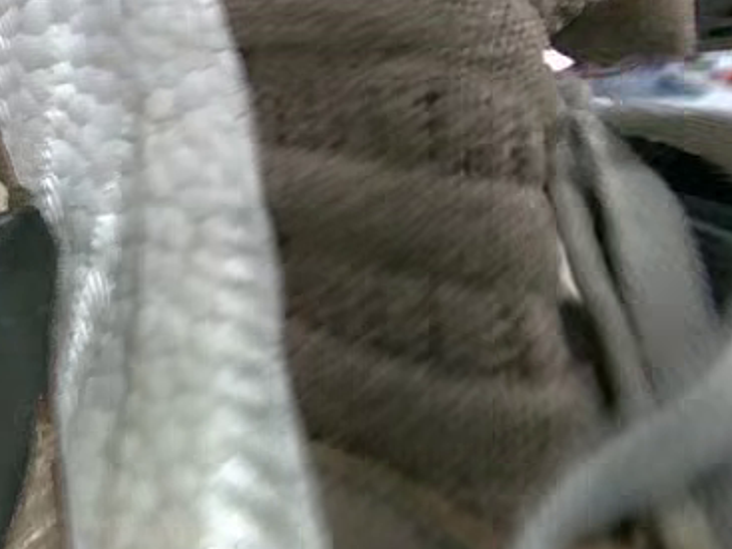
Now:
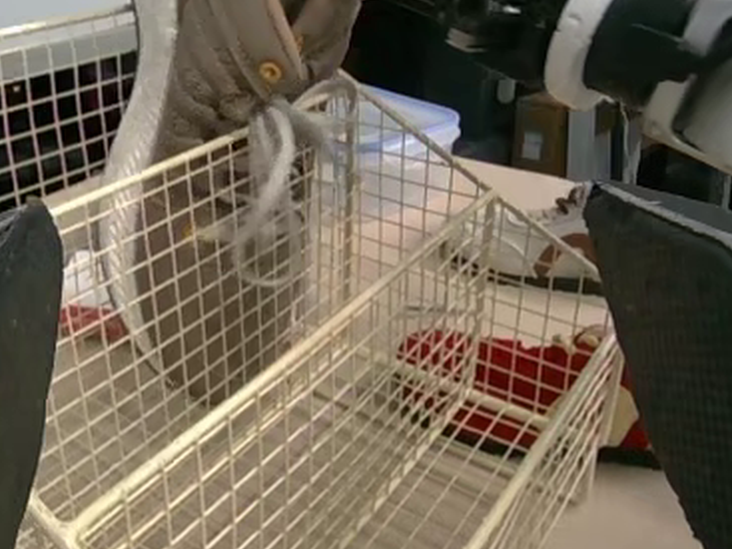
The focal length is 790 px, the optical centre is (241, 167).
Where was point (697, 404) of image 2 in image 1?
on the gripper
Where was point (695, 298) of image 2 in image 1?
on the gripper
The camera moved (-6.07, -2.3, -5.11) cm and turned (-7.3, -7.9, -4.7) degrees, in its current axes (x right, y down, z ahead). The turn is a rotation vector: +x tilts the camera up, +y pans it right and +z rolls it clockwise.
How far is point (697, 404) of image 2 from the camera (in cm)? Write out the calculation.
Same point in image 1: it moves with the camera, so can't triangulate
Estimated depth ≈ 7.5 cm
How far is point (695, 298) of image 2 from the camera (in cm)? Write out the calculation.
Same point in image 1: it moves with the camera, so can't triangulate
Estimated depth ≈ 7.5 cm
